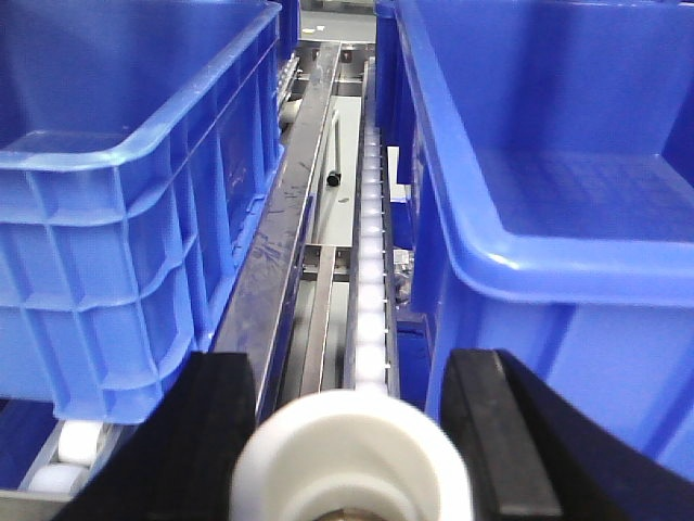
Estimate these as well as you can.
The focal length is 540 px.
1. What's the distance to the similar white hub at pixel 352,461 from the camera position?
I'd say 9.5 centimetres.
2. For the surface at 113,63 and the white roller track at pixel 371,272, which is farther from the camera?
The surface at 113,63, I'd say.
3. Which is nearest the camera out of the surface at 205,25 and the surface at 374,461?
The surface at 374,461, it seems.
4. What is the distance between the camera and the surface at 79,132?
Around 62.7 centimetres.
5. Does the camera see the surface at 193,445 from a shorter distance than the surface at 637,126? (yes/no)
Yes
6. How far away does the surface at 664,322 sit from the point where this was shot?
The surface at 664,322 sits about 20.2 centimetres away.
7. Measure the white roller track at pixel 371,272 to the similar white hub at pixel 352,461, straight line.
About 36.6 centimetres.
